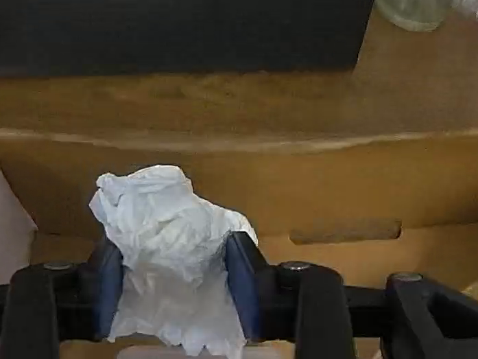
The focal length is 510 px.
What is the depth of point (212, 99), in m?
0.312
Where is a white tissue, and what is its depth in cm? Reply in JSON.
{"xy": [167, 235], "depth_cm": 14.3}
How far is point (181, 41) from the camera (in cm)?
31.1
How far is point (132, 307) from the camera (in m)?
0.142
